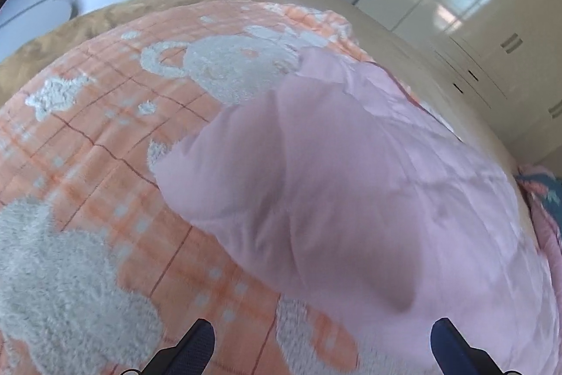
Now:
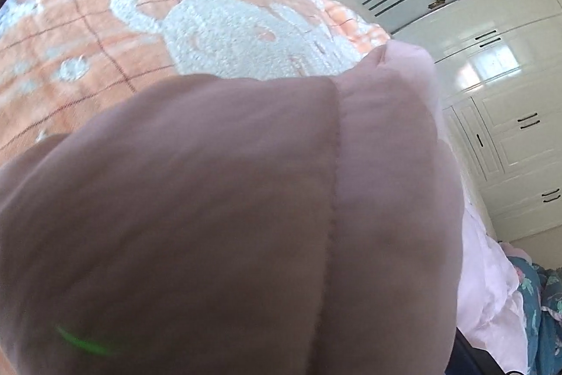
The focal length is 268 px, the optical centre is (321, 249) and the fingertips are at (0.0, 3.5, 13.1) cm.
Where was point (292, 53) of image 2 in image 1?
[273, 60]
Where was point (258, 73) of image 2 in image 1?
[257, 81]
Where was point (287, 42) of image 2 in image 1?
[267, 53]
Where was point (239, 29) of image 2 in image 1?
[232, 56]
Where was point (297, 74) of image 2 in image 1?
[281, 74]
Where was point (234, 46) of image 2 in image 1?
[235, 68]
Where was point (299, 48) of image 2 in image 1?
[277, 54]
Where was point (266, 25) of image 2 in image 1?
[248, 46]
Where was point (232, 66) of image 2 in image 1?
[240, 82]
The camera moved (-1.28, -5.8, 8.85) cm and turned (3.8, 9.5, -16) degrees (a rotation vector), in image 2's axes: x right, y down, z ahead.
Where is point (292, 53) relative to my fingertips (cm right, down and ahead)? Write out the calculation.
Match in image 1: (273, 60)
Lens distortion: too large to triangulate
Depth by eye ≈ 20.7 cm
Right of the camera ≈ -2.8 cm
Down from the camera ≈ -19.0 cm
Offset = (right, down, depth) − fingertips = (-2.8, -19.0, 20.7) − (0.0, 3.5, 13.1) = (-2.8, -22.5, 7.6) cm
If I closed now, would that point be between the fingertips? no
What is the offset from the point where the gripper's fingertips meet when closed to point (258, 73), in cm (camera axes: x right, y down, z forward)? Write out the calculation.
Match in image 1: (257, 81)
Lens distortion: too large to triangulate
Depth by eye ≈ 16.5 cm
Right of the camera ≈ -4.7 cm
Down from the camera ≈ -13.1 cm
Offset = (right, down, depth) − fingertips = (-4.7, -13.1, 16.5) − (0.0, 3.5, 13.1) = (-4.7, -16.6, 3.4) cm
If I closed now, would that point be between the fingertips? no
